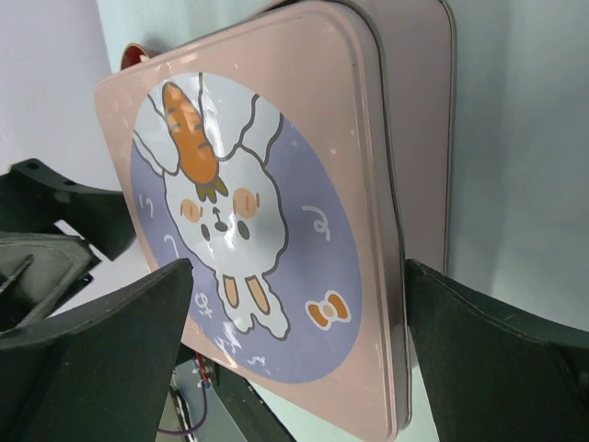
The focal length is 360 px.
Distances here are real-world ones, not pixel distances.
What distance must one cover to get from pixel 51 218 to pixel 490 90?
29.6cm

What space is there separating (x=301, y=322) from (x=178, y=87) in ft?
0.381

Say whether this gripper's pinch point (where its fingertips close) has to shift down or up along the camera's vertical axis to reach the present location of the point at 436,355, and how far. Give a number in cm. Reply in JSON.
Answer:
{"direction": "down", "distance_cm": 2.5}

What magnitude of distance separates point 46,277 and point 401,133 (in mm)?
208

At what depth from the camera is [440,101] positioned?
5.51 inches

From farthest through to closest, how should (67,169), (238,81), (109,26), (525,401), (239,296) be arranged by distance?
(67,169)
(109,26)
(239,296)
(238,81)
(525,401)

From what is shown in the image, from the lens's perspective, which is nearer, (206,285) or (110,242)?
(206,285)

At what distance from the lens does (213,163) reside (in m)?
0.159

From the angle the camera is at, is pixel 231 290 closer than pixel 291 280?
No

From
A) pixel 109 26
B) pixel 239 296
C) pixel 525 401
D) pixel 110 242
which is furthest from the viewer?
pixel 109 26

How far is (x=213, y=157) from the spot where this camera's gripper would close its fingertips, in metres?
0.059

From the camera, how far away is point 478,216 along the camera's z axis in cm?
15.1

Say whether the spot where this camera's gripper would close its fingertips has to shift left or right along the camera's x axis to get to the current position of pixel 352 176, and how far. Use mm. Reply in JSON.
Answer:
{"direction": "right", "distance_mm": 18}

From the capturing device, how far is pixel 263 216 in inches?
5.85

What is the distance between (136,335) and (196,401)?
809 mm

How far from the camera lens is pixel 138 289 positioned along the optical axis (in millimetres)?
105

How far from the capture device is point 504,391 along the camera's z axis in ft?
0.244

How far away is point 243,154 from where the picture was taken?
14.3cm

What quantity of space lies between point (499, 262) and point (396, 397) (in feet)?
0.226

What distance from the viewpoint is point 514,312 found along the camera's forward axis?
8.8 centimetres

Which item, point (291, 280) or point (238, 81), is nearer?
point (238, 81)

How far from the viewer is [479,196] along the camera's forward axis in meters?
0.148

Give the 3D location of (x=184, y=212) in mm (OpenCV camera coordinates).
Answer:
(-61, -6, 192)

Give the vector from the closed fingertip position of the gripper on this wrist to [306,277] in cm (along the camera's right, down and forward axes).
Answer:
(0.4, 0.5, -0.6)

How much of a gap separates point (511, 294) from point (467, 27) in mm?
106

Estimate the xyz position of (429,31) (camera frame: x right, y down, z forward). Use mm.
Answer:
(47, -69, 129)

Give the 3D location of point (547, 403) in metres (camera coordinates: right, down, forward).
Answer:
(0.044, 0.032, 0.062)
